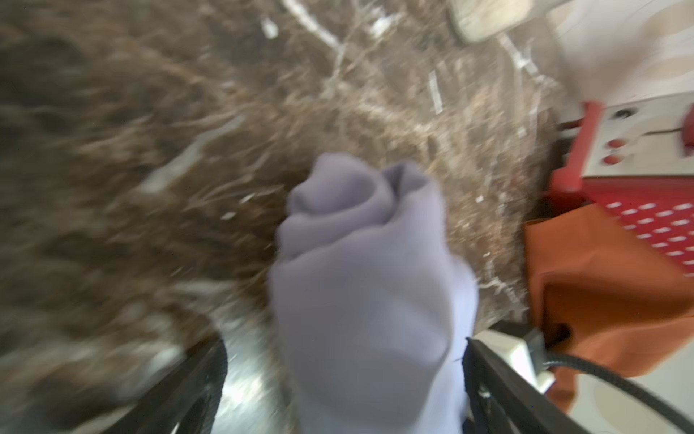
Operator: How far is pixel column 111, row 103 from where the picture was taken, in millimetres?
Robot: 73 millimetres
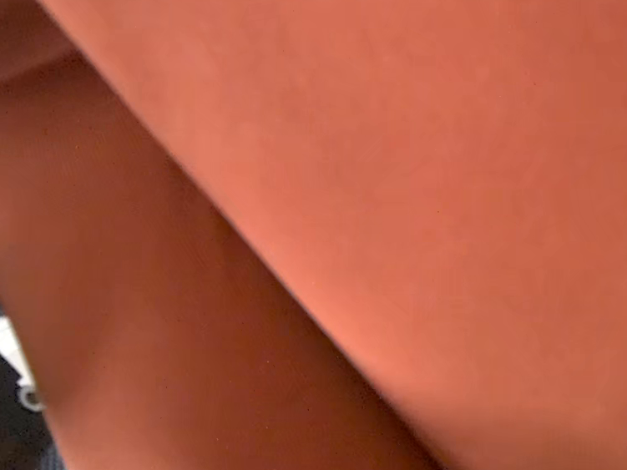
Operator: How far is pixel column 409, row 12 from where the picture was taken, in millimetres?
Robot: 48 millimetres
